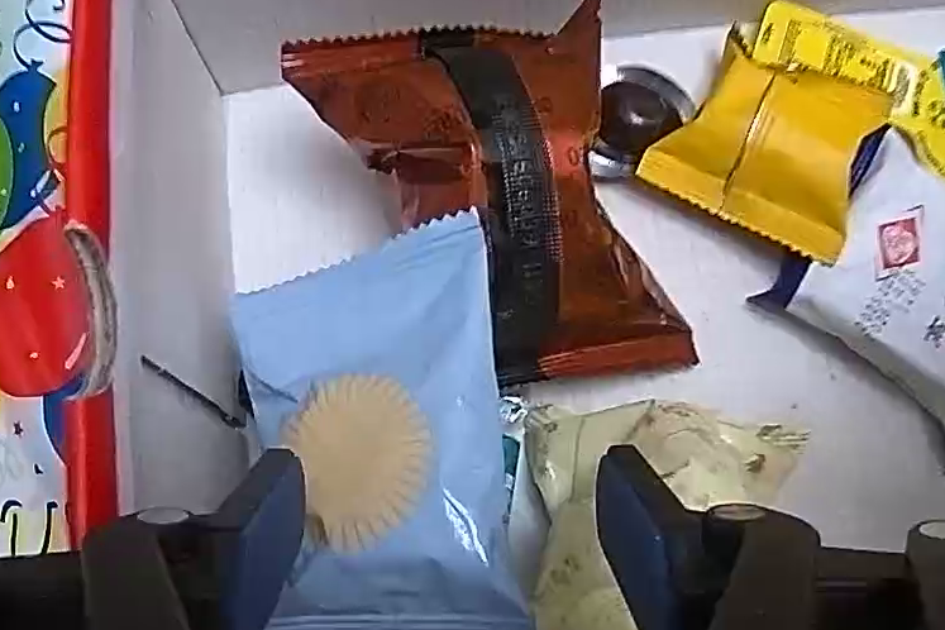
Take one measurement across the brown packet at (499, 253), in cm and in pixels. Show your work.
Physical span: about 8.5 cm
Edge pixels: (440, 31), (533, 379)
Span in the image = sqrt((533 - 440)^2 + (379 - 31)^2) = 360 px
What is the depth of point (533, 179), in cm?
20.5
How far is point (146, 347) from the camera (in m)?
0.171
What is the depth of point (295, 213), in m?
0.263
